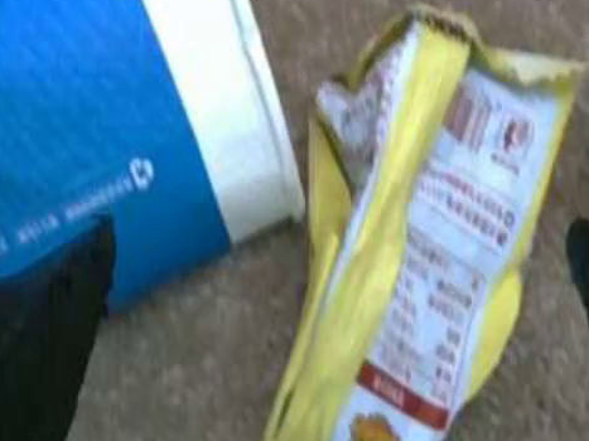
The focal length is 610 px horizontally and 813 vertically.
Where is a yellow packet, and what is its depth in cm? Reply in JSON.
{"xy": [426, 188], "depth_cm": 14.5}
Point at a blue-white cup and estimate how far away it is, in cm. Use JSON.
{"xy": [77, 78], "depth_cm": 13.8}
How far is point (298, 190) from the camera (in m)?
0.165
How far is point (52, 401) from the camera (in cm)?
10.3
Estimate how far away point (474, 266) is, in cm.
14.7
